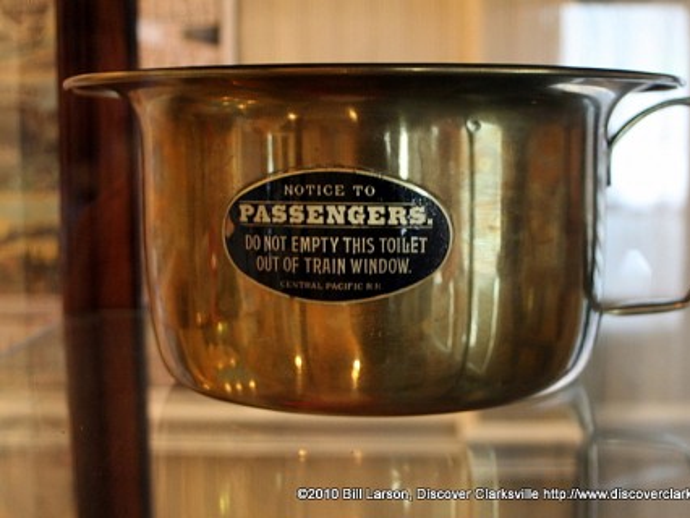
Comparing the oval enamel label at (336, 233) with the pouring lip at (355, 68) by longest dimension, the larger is the pouring lip.
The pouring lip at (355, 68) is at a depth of 50.1 centimeters.
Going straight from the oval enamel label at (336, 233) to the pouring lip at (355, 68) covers 5.3 centimeters.
